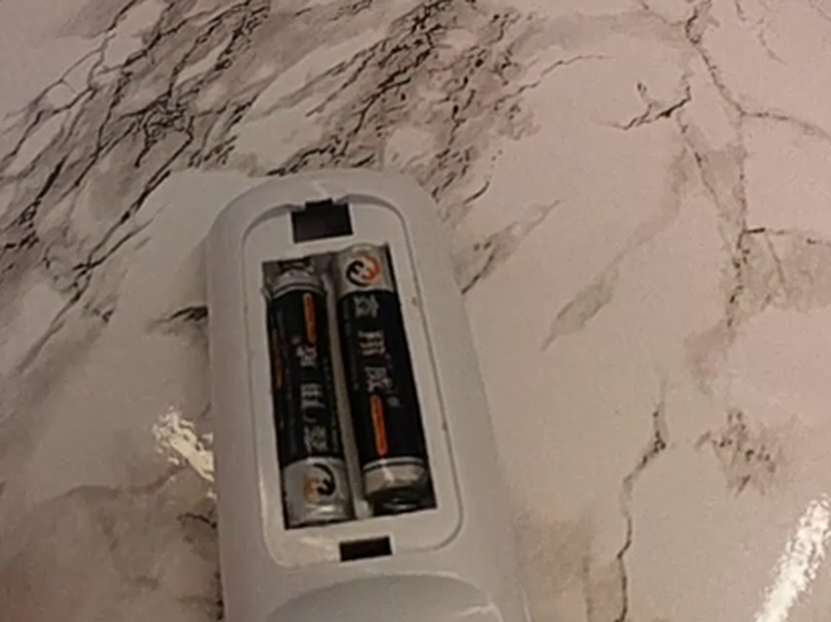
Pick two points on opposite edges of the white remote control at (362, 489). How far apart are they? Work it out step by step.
Actual size ≈ 4.3 cm
Endpoints: (217, 503), (503, 476)
Apparent size = √((503 - 217)² + (503 - 476)²) = 287 px
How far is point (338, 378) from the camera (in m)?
0.103
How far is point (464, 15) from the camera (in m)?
0.175
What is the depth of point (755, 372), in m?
0.118
